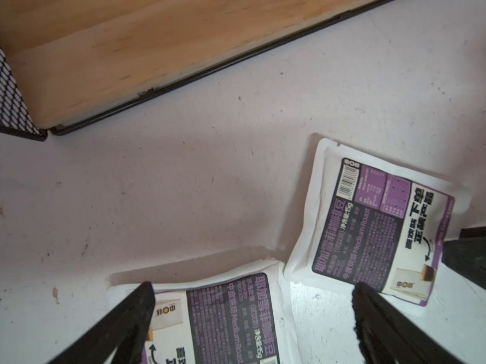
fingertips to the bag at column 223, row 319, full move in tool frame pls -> left: 1.9 cm, down: 5.2 cm, forward: 2.0 cm
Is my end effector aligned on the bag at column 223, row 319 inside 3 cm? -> nope
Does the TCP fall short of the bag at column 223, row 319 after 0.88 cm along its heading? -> yep
